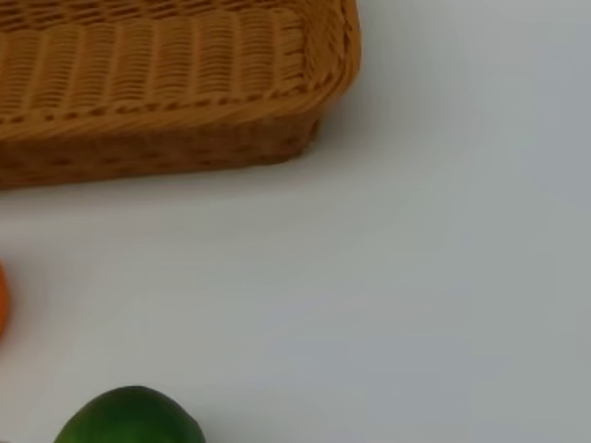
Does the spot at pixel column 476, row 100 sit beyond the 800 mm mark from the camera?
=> no
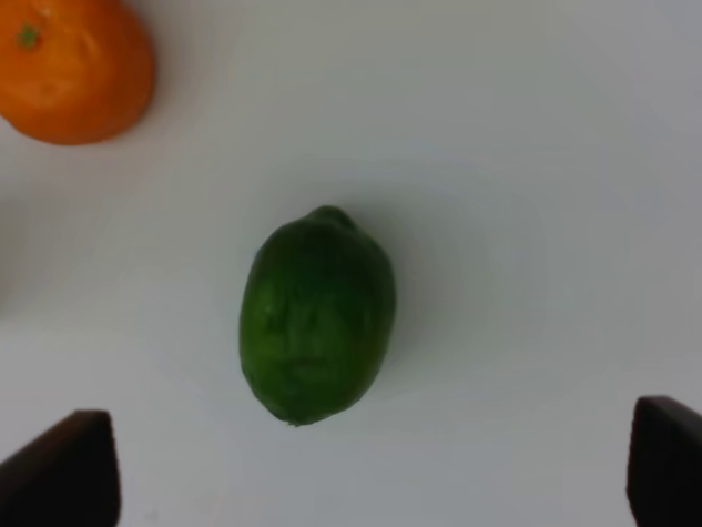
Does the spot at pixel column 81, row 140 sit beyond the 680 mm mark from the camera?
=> no
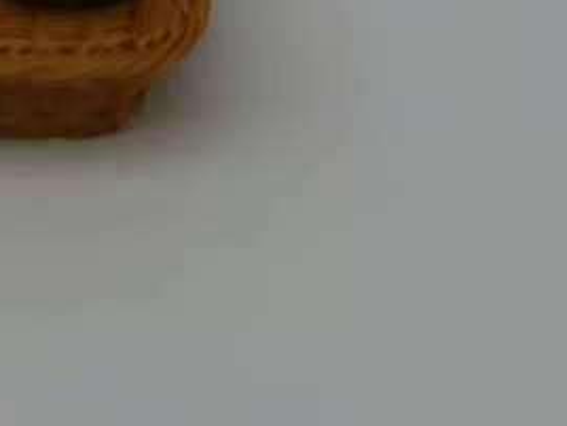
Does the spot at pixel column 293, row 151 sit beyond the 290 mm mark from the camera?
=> yes
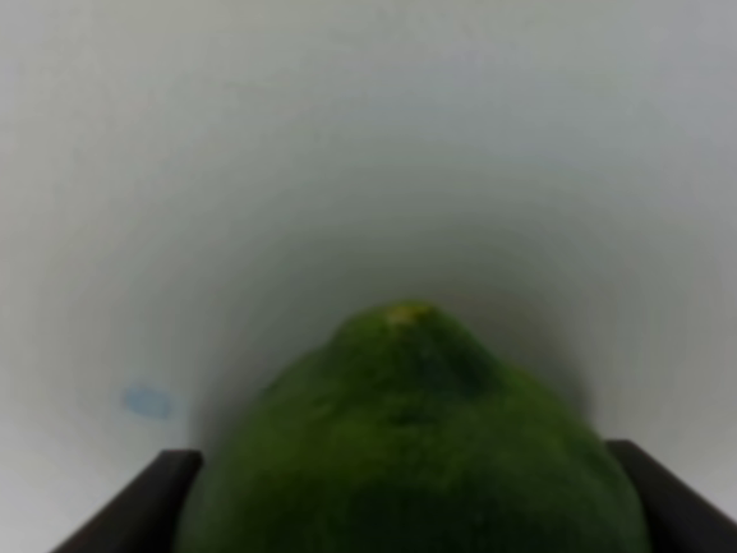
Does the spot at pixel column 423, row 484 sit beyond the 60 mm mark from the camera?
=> yes
